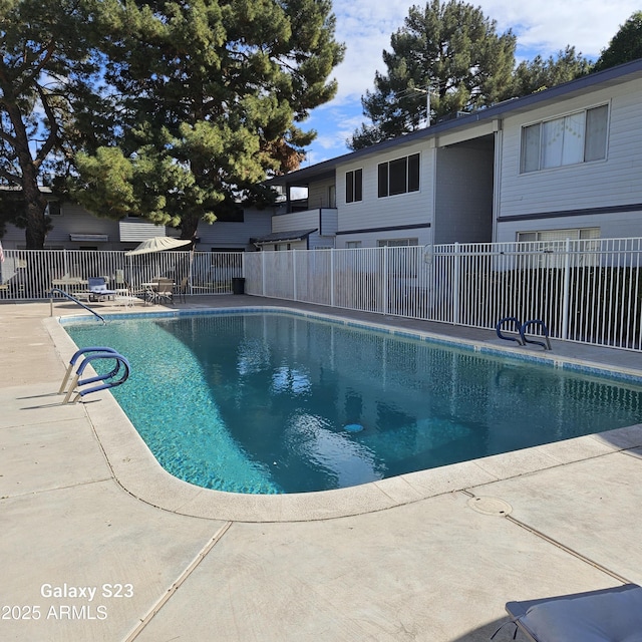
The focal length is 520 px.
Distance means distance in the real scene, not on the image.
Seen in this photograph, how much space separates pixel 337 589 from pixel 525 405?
210 inches

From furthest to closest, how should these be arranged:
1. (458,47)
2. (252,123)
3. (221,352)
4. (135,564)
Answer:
1. (458,47)
2. (252,123)
3. (221,352)
4. (135,564)

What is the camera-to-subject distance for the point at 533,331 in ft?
37.8

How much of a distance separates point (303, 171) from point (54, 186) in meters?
11.9

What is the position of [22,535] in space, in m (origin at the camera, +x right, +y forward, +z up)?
(-1.85, 3.21, -1.33)

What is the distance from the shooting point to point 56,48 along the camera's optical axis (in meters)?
22.5

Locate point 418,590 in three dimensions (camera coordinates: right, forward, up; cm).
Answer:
(50, 265, -138)

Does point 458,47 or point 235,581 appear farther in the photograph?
point 458,47

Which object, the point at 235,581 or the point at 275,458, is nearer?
the point at 235,581

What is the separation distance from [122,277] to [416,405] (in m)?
17.8

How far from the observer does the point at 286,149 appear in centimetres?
2677

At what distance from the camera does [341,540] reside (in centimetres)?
316

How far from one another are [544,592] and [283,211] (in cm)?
2968

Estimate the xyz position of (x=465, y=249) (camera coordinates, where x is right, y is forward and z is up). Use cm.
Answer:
(427, 1522, 211)

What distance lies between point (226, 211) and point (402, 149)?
11792 mm

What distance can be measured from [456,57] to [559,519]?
1332 inches

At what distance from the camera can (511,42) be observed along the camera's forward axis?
33219 mm

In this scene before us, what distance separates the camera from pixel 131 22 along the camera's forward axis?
67.5 ft

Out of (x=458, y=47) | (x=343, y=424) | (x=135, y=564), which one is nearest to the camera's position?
(x=135, y=564)

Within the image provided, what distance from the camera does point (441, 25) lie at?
32.9m

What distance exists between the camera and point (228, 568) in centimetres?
284

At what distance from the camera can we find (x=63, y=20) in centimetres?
2084

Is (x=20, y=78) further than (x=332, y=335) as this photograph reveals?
Yes
